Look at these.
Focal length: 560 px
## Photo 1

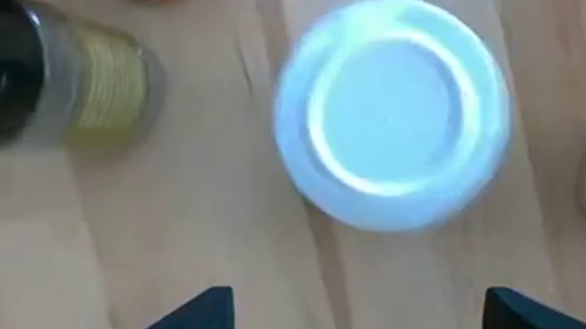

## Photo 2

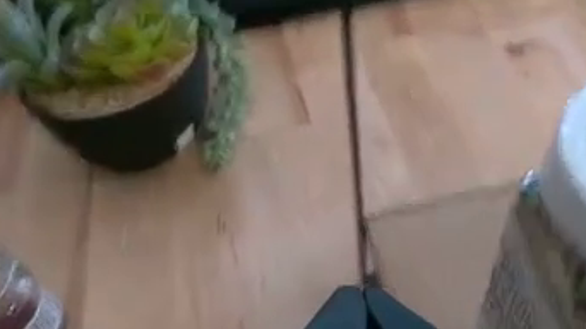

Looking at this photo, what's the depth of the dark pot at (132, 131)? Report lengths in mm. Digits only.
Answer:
289
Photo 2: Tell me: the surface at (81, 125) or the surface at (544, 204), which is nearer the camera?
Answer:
surface at (544, 204)
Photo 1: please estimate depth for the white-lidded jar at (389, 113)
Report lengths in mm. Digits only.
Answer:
108
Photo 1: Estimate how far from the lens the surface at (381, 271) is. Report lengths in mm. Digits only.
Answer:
218
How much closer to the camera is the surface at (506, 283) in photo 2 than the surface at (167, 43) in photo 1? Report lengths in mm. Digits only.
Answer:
82
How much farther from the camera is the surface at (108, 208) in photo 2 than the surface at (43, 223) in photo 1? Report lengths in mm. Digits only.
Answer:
76
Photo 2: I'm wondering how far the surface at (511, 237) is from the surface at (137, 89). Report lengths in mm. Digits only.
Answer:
201
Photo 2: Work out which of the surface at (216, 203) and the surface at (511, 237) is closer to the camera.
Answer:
surface at (511, 237)
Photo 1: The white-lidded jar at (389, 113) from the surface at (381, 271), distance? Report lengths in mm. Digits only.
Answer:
124
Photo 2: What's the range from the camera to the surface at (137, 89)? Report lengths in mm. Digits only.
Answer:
277
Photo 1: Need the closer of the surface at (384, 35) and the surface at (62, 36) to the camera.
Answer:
surface at (384, 35)
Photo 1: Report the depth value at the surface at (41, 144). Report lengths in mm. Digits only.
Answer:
158
